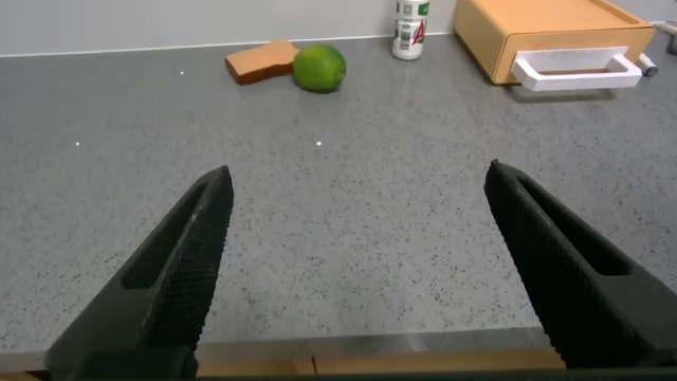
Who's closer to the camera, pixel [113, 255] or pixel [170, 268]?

It's pixel [170, 268].

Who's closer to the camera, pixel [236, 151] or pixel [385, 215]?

It's pixel [385, 215].

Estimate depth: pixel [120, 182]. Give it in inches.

About 15.2 in from the camera.

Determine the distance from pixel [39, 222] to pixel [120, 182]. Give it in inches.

Around 3.2 in.

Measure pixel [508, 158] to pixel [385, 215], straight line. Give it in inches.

The distance is about 6.7 in.

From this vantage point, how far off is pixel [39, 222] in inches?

Pixel [39, 222] sits about 13.6 in away.

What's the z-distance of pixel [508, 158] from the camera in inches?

Pixel [508, 158] sits about 15.4 in away.

